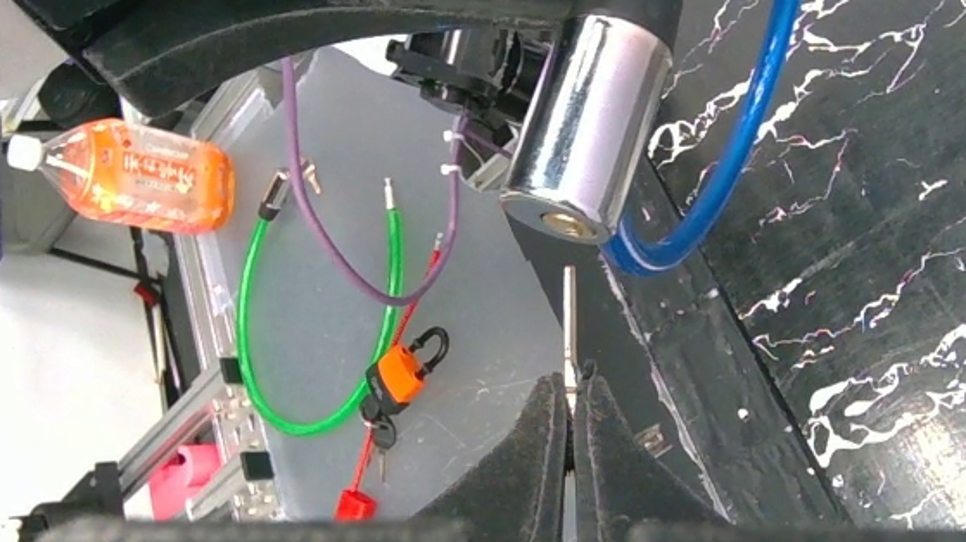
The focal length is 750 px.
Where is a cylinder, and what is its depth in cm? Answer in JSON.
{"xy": [598, 94], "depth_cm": 14.3}
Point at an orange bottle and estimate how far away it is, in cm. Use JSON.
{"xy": [140, 176], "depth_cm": 76.0}
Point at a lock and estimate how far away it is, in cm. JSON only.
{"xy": [400, 371], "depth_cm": 62.0}
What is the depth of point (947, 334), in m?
0.394
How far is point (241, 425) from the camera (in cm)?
78.5
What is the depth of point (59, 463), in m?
2.164
